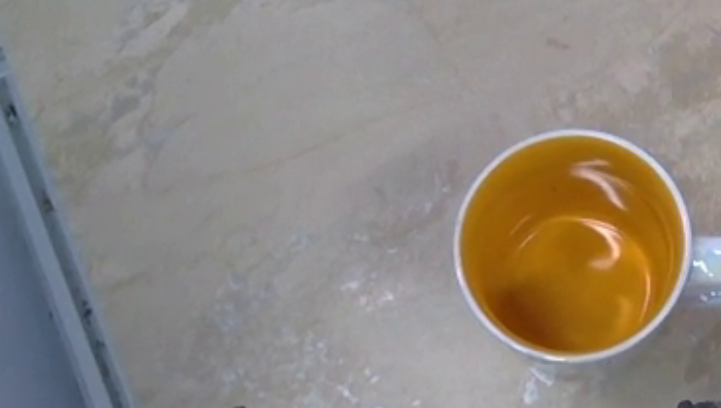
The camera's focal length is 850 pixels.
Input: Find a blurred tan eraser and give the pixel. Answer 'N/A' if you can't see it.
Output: N/A
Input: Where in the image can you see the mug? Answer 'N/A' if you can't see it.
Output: [574, 243]
